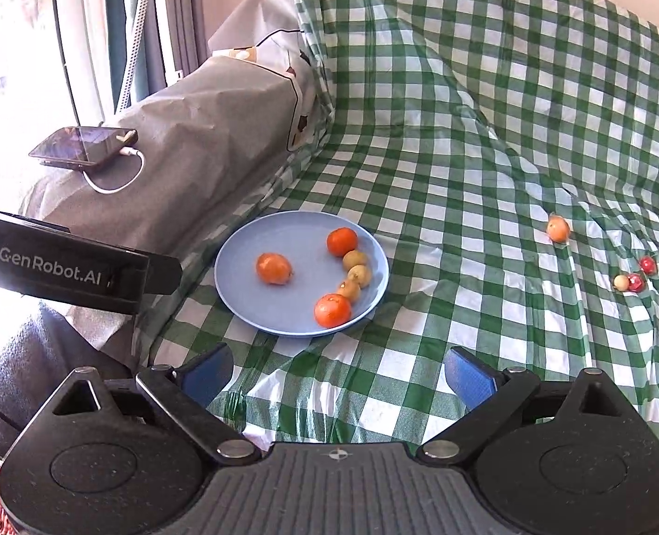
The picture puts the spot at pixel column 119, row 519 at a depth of 1.3 inches.
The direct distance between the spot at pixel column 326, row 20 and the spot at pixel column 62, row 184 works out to 23.6 inches.
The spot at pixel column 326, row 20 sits 23.5 inches from the camera.
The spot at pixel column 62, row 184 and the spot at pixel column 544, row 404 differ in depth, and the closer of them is the spot at pixel column 544, row 404.
